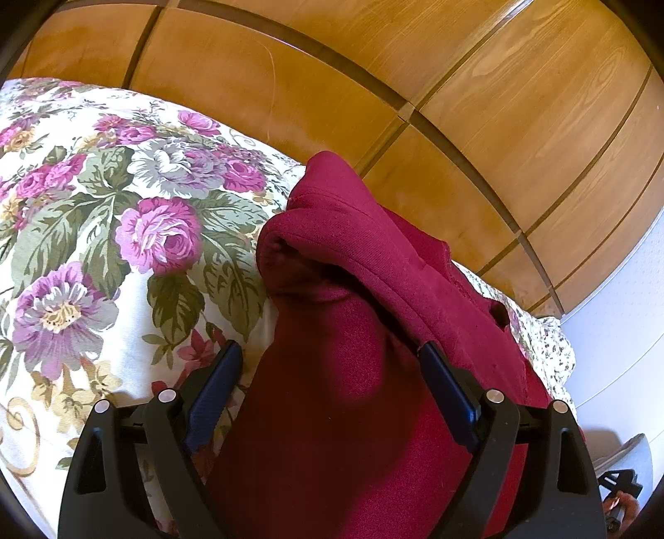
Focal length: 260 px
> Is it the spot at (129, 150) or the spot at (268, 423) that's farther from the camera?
The spot at (129, 150), it's more distant.
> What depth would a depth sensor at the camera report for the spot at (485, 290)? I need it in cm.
About 42.4 cm from the camera.
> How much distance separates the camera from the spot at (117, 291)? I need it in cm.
I'd say 9.0 cm.
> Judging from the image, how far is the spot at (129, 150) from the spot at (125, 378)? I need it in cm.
approx 16.9 cm
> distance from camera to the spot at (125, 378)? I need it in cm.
Roughly 7.4 cm.
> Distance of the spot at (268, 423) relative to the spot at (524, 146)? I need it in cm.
approx 51.6 cm
